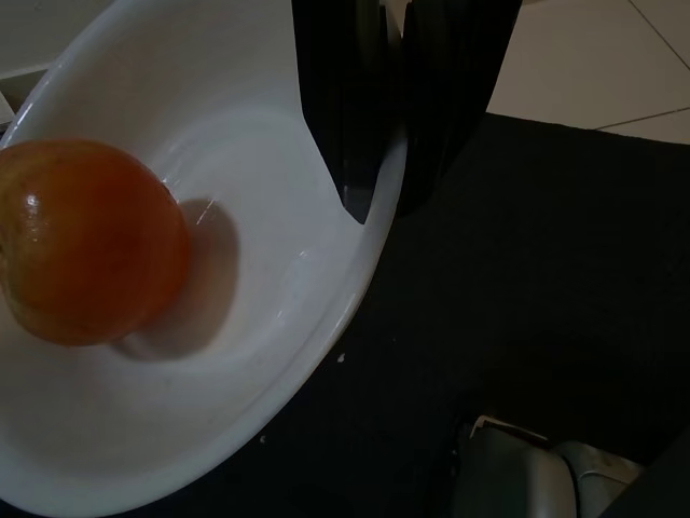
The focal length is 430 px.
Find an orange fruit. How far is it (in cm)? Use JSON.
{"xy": [91, 243], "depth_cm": 11.9}
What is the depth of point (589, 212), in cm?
43.9
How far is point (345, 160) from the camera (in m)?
0.076
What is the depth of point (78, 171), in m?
0.122
